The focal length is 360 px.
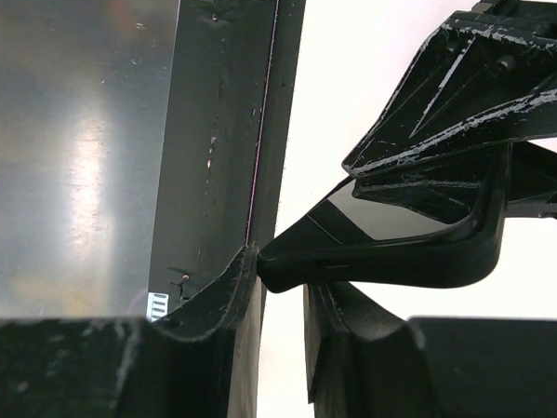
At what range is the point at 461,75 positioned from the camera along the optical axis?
15.6cm

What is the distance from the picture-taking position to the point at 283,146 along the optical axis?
47.5 cm

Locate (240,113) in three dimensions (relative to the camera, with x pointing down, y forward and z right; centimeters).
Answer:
(-12.5, 47.4, -4.9)

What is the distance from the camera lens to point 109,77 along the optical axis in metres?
0.483

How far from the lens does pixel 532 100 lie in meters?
0.127

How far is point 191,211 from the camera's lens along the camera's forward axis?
0.490 meters

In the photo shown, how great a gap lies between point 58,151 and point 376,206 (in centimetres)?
50.3

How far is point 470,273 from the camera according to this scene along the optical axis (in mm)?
103

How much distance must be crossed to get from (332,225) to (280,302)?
15.11 inches

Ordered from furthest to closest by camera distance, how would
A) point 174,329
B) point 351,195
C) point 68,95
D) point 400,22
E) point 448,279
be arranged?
point 68,95
point 400,22
point 351,195
point 448,279
point 174,329

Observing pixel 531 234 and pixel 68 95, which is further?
pixel 68 95

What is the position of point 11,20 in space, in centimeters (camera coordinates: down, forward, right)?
(-25.0, 48.7, -35.3)

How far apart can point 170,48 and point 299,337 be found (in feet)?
1.377

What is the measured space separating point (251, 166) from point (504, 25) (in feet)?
1.190

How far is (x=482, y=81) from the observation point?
15.1 cm

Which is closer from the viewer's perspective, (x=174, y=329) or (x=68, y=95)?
(x=174, y=329)

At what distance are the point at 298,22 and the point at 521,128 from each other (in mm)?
391

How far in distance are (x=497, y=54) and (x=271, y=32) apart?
14.53 inches

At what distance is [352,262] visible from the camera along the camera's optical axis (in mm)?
112

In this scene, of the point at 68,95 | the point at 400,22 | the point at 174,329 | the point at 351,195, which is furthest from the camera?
the point at 68,95

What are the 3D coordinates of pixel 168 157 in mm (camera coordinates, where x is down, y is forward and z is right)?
(-68, 487, -146)

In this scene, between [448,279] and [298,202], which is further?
[298,202]

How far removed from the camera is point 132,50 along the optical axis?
18.78 inches
